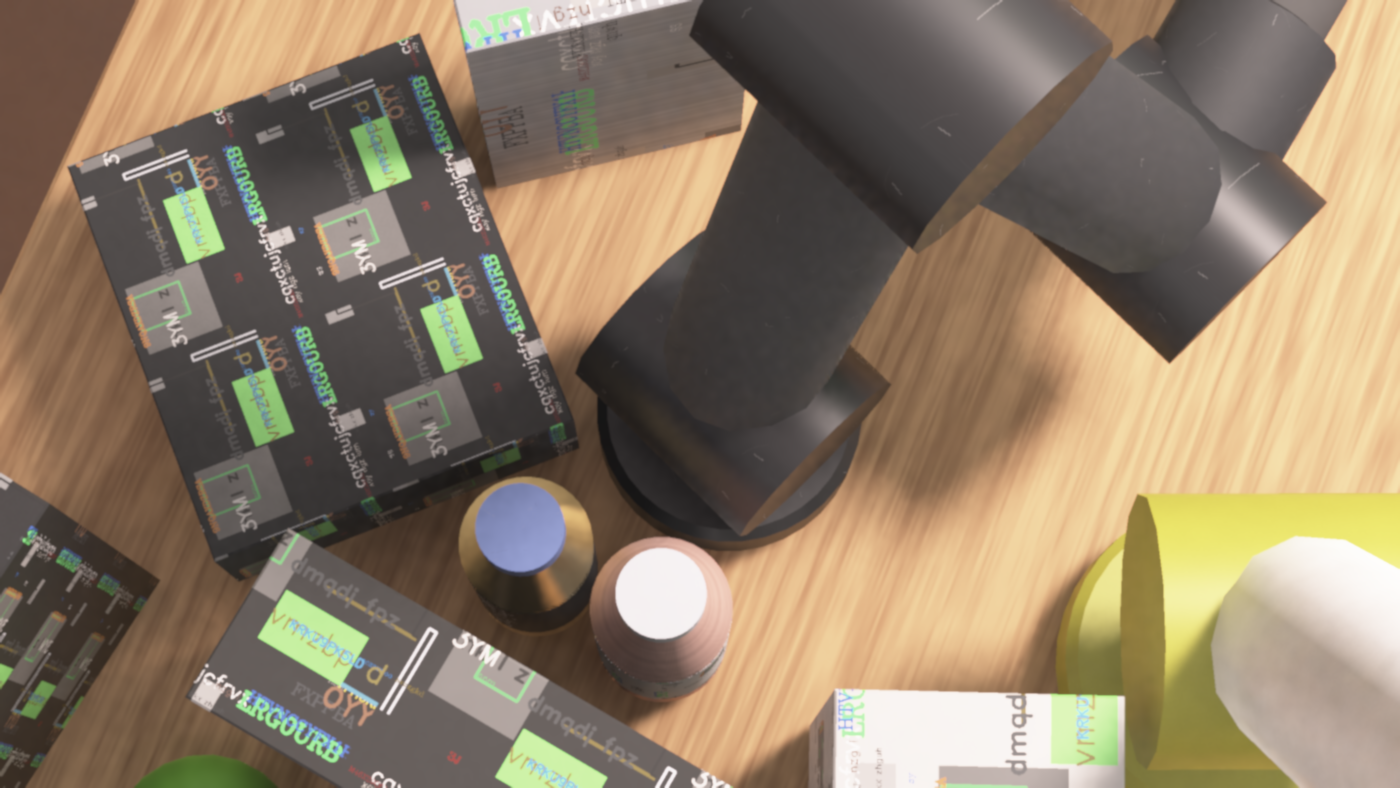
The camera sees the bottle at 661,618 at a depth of 94.4 cm.
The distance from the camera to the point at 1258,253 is 92.5 cm.
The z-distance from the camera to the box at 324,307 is 104.4 cm.
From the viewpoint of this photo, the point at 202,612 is 108.5 cm away.
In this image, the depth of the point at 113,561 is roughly 100.5 cm.
